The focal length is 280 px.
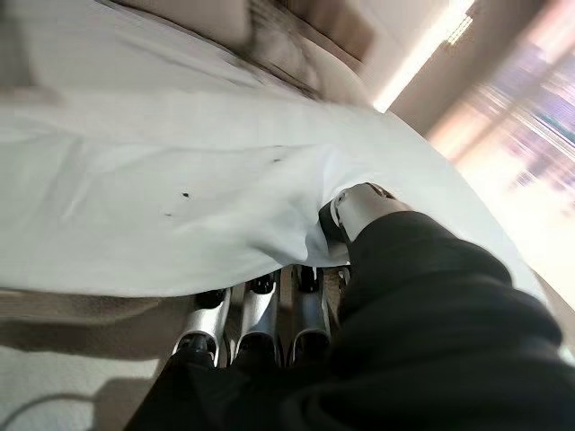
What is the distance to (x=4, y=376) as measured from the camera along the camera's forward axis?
5.72 inches

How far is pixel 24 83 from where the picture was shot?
368mm
